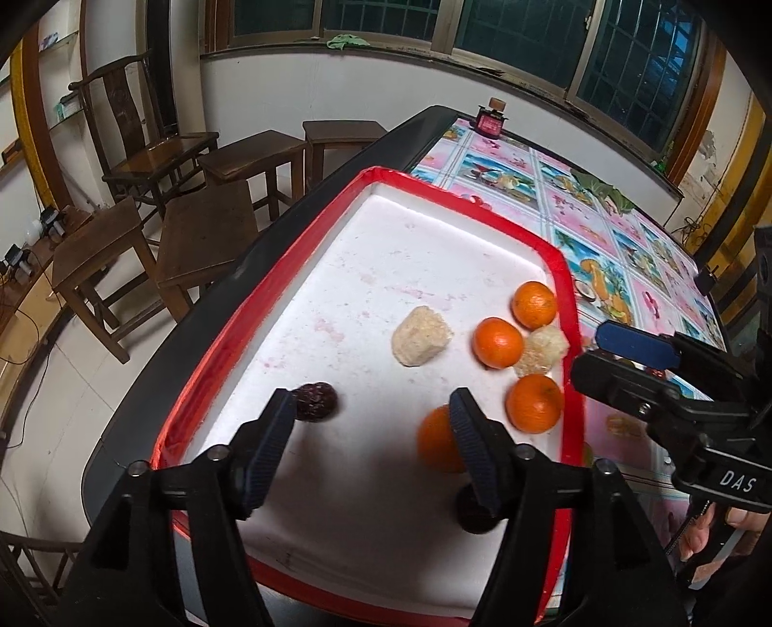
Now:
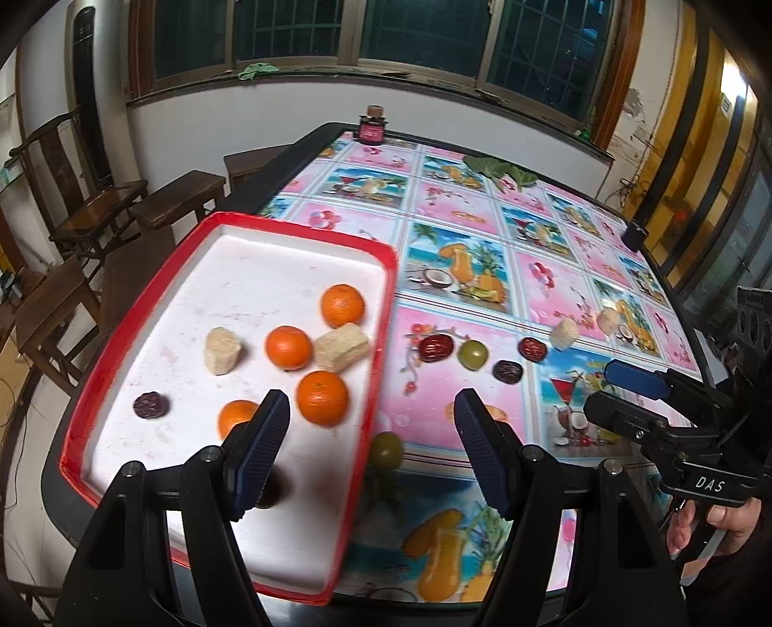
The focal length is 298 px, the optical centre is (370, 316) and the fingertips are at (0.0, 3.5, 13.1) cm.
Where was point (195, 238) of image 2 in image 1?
[351, 190]
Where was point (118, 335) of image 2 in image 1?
[257, 295]
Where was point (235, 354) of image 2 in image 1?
[444, 343]
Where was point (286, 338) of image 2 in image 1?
[504, 333]
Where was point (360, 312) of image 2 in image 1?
[553, 315]
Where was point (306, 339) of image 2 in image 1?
[519, 336]
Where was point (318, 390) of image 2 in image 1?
[546, 397]
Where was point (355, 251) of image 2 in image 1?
[525, 246]
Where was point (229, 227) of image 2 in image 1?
[386, 187]
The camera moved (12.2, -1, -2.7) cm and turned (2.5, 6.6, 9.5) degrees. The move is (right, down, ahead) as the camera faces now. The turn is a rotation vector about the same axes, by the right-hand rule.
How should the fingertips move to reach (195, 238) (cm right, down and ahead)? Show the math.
Same point in image 1: (351, 190)
Lens distortion: too large to triangulate
Depth by eye ~ 25.8 cm
Right of the camera ~ -17.9 cm
Down from the camera ~ -8.0 cm
Offset = (right, down, depth) - fingertips = (-17.9, -8.0, 25.8) - (0.0, 3.5, 13.1) = (-17.9, -11.5, 12.7) cm
Would closing now pinch that exact spot? no
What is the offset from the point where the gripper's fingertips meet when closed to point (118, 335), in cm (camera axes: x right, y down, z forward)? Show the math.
Same point in image 1: (257, 295)
Lens distortion: too large to triangulate
Depth by eye ~ 17.3 cm
Right of the camera ~ -20.1 cm
Down from the camera ~ 1.6 cm
Offset = (right, down, depth) - fingertips = (-20.1, 1.6, 17.3) - (0.0, 3.5, 13.1) = (-20.1, -1.9, 4.2) cm
Would closing now pinch that exact spot? no
